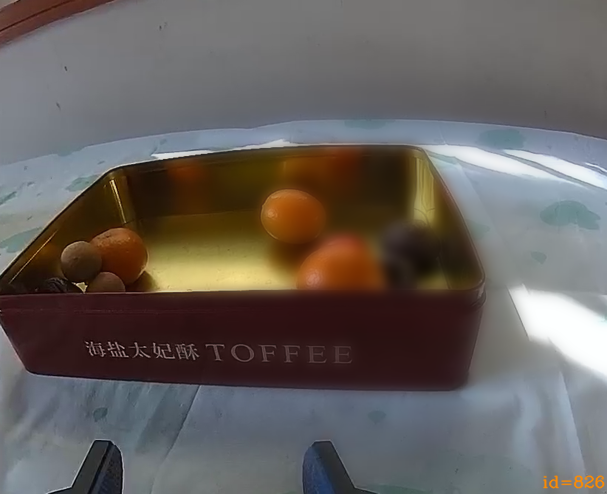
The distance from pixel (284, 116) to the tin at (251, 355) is 22 inches.
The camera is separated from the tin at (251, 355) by 7 inches.
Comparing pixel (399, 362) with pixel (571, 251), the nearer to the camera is pixel (399, 362).
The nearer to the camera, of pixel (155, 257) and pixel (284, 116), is pixel (155, 257).
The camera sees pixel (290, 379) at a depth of 7 inches.
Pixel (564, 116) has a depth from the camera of 24 inches.
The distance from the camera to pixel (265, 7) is 24 inches.
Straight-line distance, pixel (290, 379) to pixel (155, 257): 6 inches.
